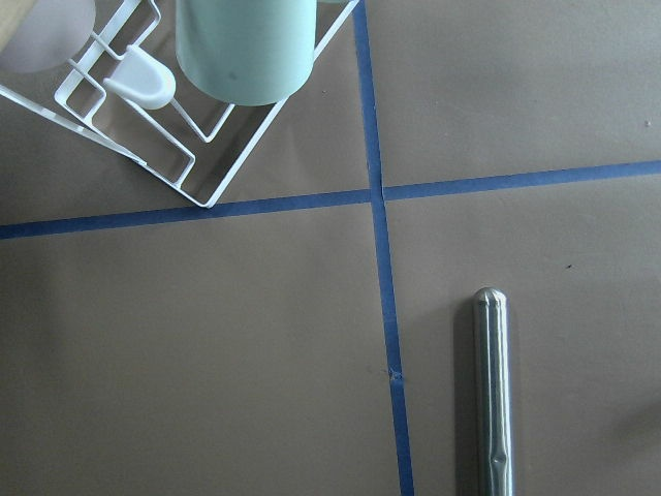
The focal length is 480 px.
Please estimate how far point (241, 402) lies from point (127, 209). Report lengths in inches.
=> ~6.3 inches
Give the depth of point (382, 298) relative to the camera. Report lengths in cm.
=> ~34.8 centimeters
